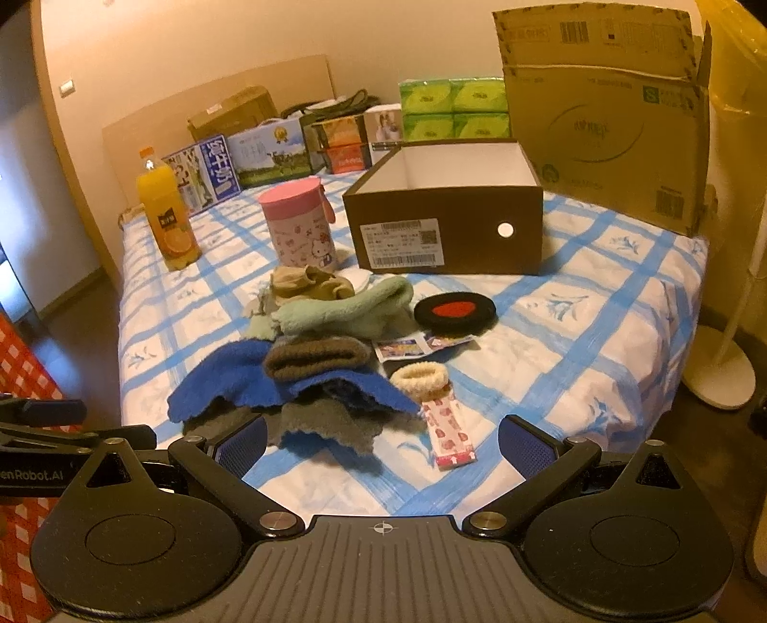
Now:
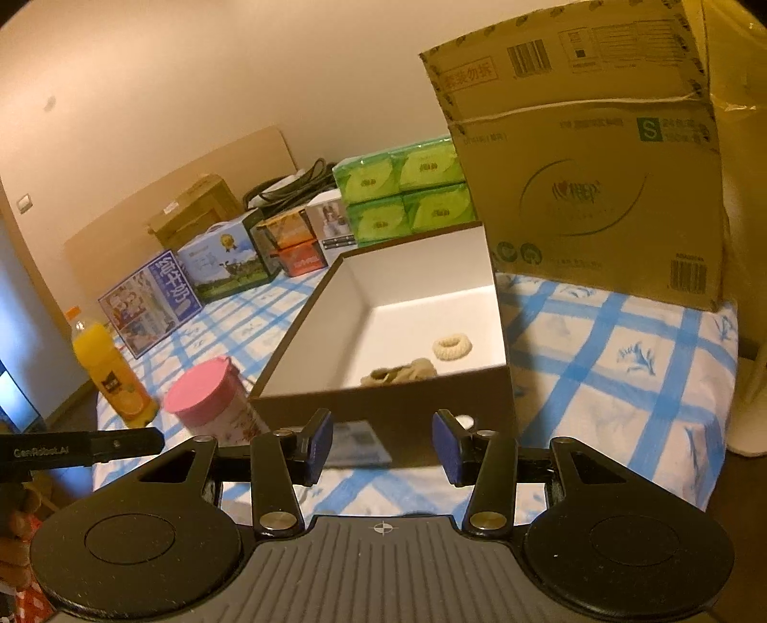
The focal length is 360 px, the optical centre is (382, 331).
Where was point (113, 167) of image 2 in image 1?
[162, 66]
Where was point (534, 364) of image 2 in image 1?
[548, 233]
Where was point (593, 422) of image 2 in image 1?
[591, 265]
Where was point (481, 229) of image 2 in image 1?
[517, 144]
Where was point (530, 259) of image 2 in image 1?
[549, 177]
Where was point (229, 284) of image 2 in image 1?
[271, 173]
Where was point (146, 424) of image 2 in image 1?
[188, 266]
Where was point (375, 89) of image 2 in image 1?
[429, 37]
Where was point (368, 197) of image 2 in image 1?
[424, 111]
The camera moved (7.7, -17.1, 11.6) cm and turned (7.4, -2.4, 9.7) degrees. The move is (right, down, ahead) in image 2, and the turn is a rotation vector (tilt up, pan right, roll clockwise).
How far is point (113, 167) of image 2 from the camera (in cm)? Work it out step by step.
In image 1: (162, 66)
Lens distortion: too large to triangulate
Estimated depth ~ 128.7 cm
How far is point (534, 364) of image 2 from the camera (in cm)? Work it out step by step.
In image 1: (548, 233)
Lens distortion: too large to triangulate
Estimated depth ~ 40.0 cm
